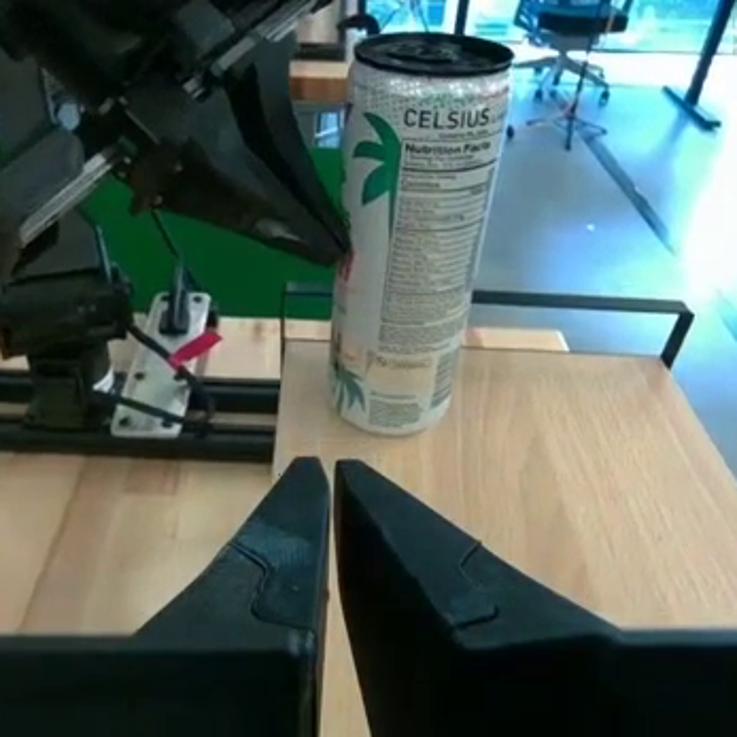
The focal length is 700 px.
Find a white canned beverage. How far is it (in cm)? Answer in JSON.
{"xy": [430, 77], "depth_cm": 22.4}
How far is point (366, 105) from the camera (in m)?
0.234
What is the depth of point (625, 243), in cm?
265.0
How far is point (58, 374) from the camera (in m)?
0.478
